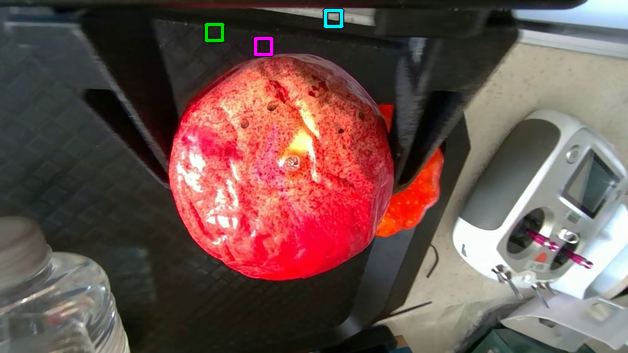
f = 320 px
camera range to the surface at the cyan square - 191 millimetres
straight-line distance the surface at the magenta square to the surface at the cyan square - 47 millimetres
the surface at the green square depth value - 170 millimetres
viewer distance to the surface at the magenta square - 182 millimetres
